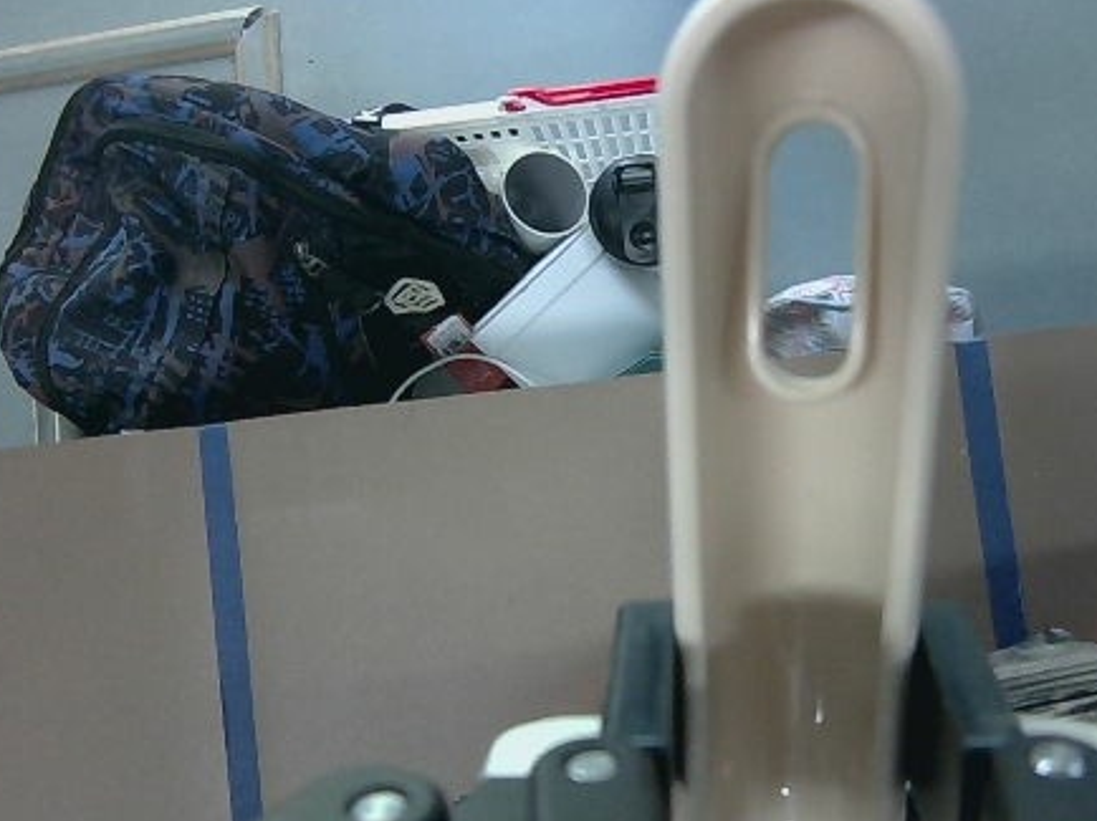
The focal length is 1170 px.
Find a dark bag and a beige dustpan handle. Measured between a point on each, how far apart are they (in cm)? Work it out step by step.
Dark bag: at (226, 253), depth ≈ 97.5 cm
Beige dustpan handle: at (800, 478), depth ≈ 14.5 cm
Difference across the image ≈ 43.1 cm
Depth difference = 97.5 - 14.5 = 83.0 cm
Total distance = √(difference across the image² + depth difference²) = √(43.1² + 83.0²) = 93.5 cm
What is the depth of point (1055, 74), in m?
1.228
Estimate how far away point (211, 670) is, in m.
0.358
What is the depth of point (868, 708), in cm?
15.0
